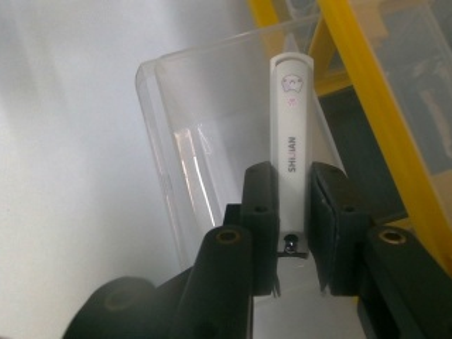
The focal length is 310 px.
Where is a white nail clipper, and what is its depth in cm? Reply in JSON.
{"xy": [291, 65], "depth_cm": 8.9}
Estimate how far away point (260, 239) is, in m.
0.076
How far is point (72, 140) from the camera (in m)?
0.239
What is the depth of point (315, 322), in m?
0.217
